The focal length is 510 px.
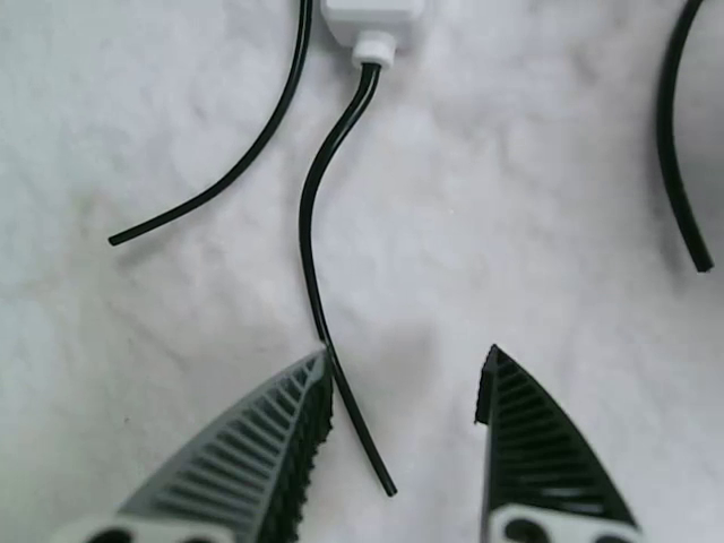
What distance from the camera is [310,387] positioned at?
0.368ft

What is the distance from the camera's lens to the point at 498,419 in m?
0.10

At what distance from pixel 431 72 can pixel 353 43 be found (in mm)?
22

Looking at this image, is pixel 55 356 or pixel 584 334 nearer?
pixel 584 334

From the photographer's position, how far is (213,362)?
0.15m

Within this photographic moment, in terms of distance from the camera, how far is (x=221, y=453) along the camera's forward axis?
0.09m

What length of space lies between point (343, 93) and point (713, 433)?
4.98 inches

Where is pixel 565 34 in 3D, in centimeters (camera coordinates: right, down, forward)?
(5.2, -5.6, 12.6)

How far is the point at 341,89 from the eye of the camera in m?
0.14

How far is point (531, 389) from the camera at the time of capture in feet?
0.35

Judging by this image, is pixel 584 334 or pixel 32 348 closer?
pixel 584 334

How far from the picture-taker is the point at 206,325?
0.15m

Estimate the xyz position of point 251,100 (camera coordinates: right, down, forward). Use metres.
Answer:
(-0.027, -0.046, 0.142)

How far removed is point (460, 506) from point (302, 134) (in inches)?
4.25

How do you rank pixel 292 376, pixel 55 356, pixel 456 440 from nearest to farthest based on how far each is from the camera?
pixel 292 376
pixel 456 440
pixel 55 356

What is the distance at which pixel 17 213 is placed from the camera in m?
0.16

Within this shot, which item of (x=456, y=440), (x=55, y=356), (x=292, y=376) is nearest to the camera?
(x=292, y=376)

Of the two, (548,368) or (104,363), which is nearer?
(548,368)

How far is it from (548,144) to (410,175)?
1.36 inches

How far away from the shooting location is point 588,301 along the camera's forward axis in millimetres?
128

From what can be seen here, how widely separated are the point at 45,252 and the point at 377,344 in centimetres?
10.5

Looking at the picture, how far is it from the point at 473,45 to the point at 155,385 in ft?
0.42

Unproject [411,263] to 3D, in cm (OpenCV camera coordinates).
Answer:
(1.6, -0.1, 13.5)
